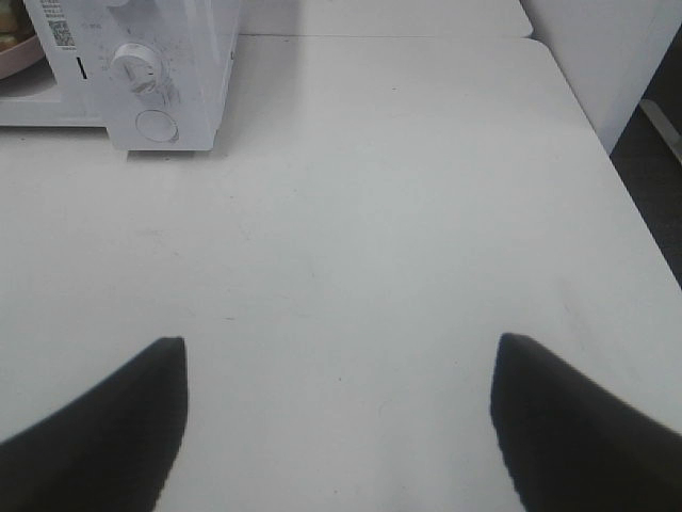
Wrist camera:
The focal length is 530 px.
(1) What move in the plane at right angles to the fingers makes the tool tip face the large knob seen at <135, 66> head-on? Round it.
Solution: left 15 cm; up 5 cm
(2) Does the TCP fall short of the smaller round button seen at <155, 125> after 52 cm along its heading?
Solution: no
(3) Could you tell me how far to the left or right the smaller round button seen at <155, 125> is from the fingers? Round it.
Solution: left 16 cm
